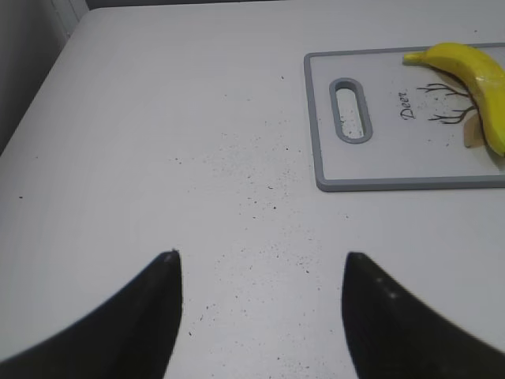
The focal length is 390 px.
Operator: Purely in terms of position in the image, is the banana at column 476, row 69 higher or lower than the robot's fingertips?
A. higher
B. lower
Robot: A.
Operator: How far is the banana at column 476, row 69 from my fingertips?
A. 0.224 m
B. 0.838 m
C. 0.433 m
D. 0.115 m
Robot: C.
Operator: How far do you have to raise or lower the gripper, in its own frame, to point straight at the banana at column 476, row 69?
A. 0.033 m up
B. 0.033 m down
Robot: A.
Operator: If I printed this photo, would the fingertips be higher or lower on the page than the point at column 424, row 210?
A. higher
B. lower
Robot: B.
